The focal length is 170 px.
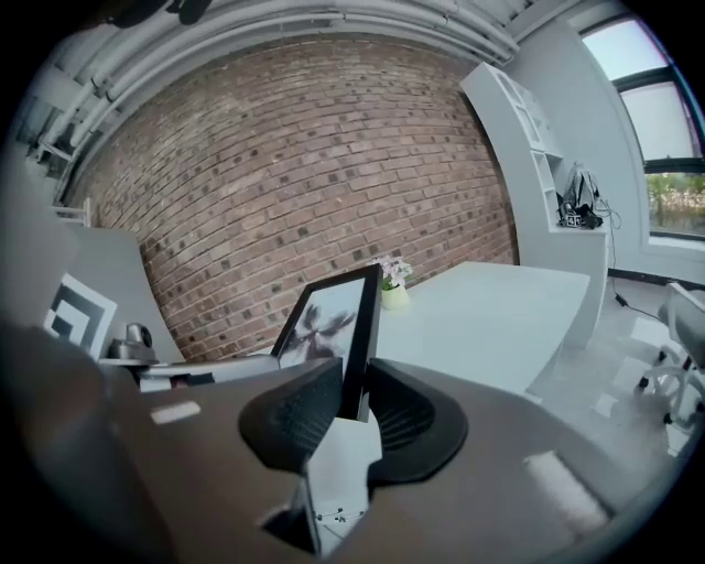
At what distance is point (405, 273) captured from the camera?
0.572 metres

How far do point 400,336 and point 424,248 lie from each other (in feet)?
1.604

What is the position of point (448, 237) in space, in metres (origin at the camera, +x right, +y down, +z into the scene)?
(0.486, -0.209, 0.787)

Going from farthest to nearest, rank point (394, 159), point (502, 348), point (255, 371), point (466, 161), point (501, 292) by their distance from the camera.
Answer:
point (466, 161) → point (394, 159) → point (501, 292) → point (502, 348) → point (255, 371)

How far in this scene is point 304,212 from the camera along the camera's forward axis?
63.1 centimetres

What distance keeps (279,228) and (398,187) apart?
551 mm

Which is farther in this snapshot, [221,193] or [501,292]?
[221,193]

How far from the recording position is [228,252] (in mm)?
585

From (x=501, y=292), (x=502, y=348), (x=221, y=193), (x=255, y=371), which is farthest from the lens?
(x=221, y=193)

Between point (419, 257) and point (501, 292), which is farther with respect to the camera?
point (419, 257)

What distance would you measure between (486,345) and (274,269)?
726mm

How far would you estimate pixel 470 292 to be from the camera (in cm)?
51.0

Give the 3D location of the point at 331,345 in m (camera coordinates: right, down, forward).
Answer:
(-0.021, 0.058, 0.135)

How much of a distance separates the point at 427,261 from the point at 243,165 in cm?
94.2

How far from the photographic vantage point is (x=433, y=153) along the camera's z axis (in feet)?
2.314

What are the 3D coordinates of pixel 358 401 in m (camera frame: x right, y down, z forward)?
(0.002, 0.084, 0.098)

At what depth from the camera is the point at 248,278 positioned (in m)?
0.619

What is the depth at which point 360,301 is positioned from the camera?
0.151 meters

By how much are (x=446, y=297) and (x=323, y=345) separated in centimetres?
53.5

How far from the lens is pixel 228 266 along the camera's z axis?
59.3 cm

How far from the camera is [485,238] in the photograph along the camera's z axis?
2.784ft

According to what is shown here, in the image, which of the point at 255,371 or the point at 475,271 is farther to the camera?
the point at 475,271

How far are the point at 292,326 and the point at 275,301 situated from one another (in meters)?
0.557
